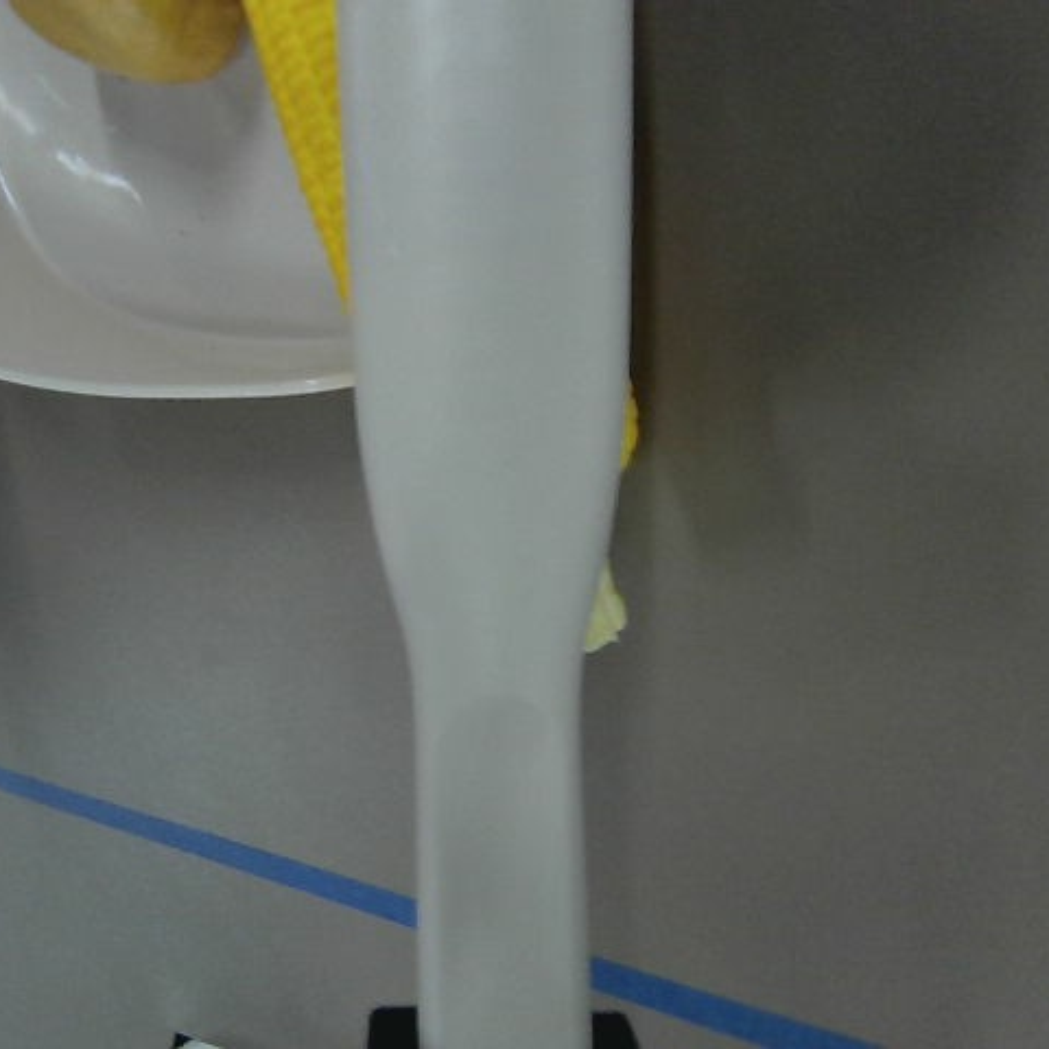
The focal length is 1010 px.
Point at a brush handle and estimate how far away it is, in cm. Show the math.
Pixel: (486, 108)
Edges: (376, 524), (608, 524)
Size in pixels = 608 − 376 = 232 px
Physical size ≈ 2.5 cm
Distance from the camera = focal length × physical size ÷ size in pixels = 1010 × 2.5 ÷ 232 = 10.9 cm
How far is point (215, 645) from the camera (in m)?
0.314
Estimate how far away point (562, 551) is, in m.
0.108
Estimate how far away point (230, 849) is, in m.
0.333
